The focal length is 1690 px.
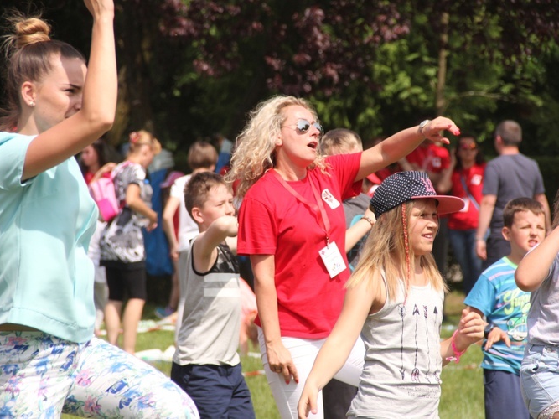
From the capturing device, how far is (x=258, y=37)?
80.8 ft

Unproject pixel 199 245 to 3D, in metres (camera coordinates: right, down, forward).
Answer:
(-0.45, 0.20, 9.55)

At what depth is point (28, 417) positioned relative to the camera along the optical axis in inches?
217

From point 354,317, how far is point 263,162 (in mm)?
1926

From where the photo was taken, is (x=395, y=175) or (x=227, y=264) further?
(x=227, y=264)

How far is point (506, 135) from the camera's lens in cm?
1775

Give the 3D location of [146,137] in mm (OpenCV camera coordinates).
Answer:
(-1366, -734, 17321)

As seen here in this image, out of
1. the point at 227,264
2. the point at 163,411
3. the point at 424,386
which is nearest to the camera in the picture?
the point at 163,411

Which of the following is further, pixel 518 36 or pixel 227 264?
pixel 518 36

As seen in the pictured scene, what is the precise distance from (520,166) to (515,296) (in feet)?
26.3

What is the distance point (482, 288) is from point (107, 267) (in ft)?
24.6

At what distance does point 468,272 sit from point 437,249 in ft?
1.77

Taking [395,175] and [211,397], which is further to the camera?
[211,397]

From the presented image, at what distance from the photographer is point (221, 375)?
9651 millimetres

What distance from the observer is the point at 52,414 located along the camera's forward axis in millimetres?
5649

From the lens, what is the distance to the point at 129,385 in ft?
19.1

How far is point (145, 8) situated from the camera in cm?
2242

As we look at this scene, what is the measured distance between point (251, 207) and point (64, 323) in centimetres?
282

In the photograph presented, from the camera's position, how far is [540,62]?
103 ft

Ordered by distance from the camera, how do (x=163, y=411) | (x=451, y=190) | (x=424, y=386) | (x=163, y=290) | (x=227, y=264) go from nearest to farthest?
(x=163, y=411), (x=424, y=386), (x=227, y=264), (x=451, y=190), (x=163, y=290)

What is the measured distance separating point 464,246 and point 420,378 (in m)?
13.7

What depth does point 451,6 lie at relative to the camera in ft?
73.9

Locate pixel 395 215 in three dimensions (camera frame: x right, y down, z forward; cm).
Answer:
(52, 3, 760)
